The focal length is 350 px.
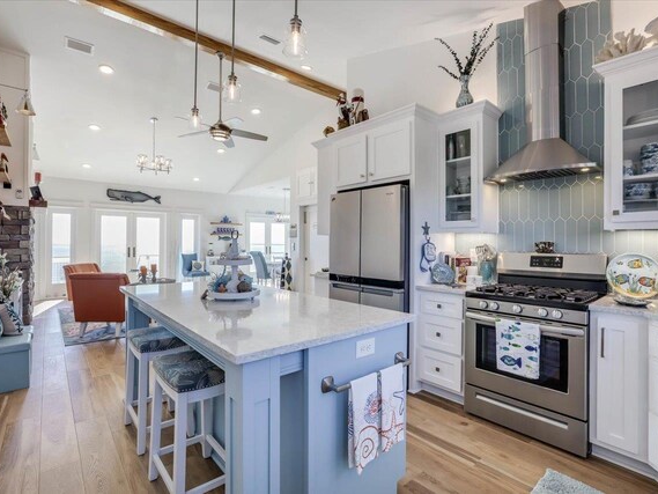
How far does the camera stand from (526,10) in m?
2.76

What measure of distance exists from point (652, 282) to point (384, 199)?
1.89m

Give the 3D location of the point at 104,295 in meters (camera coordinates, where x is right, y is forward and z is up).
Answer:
(-2.84, 4.54, -0.62)

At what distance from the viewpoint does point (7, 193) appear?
14.3ft

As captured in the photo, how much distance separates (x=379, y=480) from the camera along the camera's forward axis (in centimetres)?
161

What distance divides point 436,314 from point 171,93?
16.7 feet

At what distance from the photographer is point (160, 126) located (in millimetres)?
6282

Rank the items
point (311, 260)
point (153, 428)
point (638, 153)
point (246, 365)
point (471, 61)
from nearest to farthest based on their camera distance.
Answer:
1. point (246, 365)
2. point (153, 428)
3. point (638, 153)
4. point (471, 61)
5. point (311, 260)

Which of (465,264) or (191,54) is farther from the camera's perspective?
(191,54)

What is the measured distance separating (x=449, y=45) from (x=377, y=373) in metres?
3.29

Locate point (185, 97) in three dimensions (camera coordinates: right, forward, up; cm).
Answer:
(-225, 561, 235)

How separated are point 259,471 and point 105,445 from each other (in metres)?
1.64

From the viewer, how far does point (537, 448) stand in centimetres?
219

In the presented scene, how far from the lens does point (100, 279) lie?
4482 millimetres

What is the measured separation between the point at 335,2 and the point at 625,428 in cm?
361

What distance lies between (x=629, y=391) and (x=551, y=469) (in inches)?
24.4

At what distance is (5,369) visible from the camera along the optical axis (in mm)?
3013

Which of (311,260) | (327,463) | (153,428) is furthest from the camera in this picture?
(311,260)

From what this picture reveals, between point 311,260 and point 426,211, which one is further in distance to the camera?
point 311,260

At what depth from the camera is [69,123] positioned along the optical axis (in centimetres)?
595

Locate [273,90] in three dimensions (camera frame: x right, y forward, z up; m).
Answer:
(-0.88, 5.65, 2.49)

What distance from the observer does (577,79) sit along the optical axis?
104 inches

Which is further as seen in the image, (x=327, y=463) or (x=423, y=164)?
(x=423, y=164)
